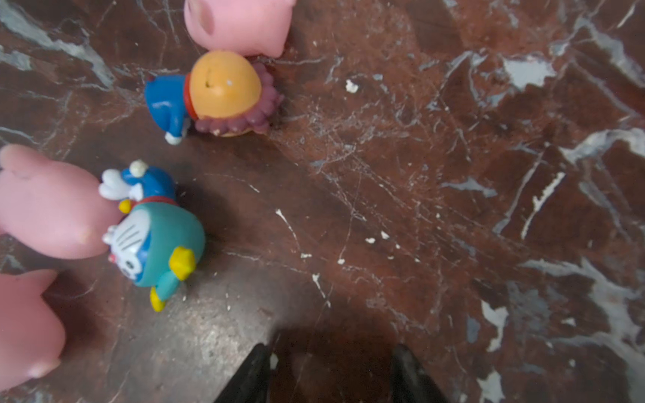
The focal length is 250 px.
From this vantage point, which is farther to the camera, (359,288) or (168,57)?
(168,57)

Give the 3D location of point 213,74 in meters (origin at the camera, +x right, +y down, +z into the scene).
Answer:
(-0.039, -0.043, 0.094)

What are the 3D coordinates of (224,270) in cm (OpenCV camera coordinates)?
(-4.1, 2.7, 10.6)

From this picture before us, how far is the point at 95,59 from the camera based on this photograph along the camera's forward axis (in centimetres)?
12.9

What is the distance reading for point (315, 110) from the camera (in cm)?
11.6

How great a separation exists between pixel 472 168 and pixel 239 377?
113 mm

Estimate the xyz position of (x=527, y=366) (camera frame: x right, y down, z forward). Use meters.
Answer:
(0.078, 0.058, 0.092)

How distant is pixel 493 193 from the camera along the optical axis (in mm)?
105

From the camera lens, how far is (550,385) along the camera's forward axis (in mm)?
90

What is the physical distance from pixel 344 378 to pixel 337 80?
0.389 ft

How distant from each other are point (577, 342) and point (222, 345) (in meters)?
0.137

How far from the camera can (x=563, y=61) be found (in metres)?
0.113

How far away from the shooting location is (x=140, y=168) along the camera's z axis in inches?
3.76

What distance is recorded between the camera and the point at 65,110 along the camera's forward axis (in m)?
0.125

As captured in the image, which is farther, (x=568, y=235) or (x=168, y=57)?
(x=168, y=57)

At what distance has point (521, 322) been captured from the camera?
0.311ft

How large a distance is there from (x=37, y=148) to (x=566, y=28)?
0.250 m

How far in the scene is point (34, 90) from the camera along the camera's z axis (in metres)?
0.128

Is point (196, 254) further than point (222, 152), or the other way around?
point (222, 152)

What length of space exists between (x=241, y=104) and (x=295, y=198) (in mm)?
40
